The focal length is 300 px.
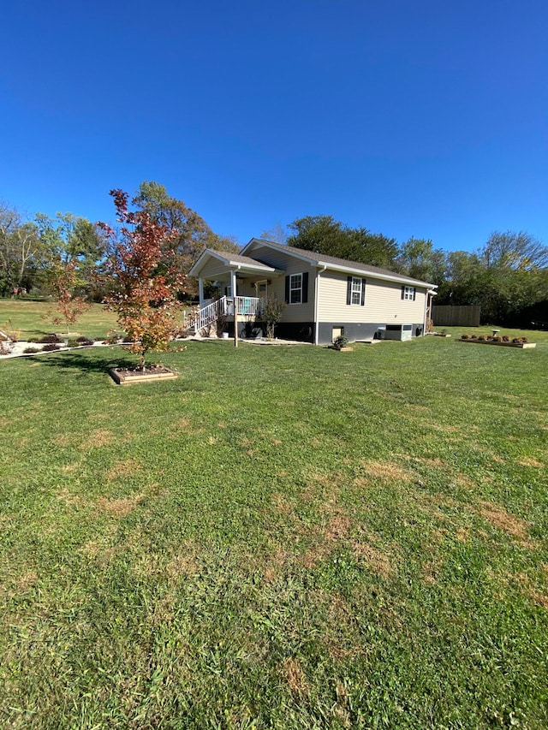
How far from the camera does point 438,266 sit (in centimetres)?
3378

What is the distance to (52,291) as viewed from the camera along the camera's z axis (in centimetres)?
1280

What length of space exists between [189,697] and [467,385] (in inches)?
252

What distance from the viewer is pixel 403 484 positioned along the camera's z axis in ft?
8.50

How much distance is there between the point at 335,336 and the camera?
13.6 metres

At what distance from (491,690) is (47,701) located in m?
1.72

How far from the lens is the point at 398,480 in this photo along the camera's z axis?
8.70 ft

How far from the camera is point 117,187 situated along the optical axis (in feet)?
18.0

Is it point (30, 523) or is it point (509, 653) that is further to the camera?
point (30, 523)

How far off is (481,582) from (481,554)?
0.81ft

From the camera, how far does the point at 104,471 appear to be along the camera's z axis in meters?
2.74

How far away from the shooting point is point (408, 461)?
2.98 metres

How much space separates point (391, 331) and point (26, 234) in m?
40.2

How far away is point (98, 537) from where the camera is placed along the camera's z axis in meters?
1.96

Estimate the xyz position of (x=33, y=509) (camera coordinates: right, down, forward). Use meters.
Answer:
(-1.78, 1.07, 2.22)

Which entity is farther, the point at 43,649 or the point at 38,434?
the point at 38,434

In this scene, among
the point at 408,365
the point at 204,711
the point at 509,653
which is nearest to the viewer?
the point at 204,711

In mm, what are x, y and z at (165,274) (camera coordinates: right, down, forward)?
(-2303, -1930, 6348)

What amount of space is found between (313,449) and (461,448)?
1649 mm

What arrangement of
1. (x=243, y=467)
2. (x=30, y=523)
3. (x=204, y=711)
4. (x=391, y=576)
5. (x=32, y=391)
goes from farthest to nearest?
(x=32, y=391), (x=243, y=467), (x=30, y=523), (x=391, y=576), (x=204, y=711)

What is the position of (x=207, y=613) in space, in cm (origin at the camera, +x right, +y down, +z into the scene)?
(-33, 125, 150)

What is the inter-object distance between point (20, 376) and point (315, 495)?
263 inches
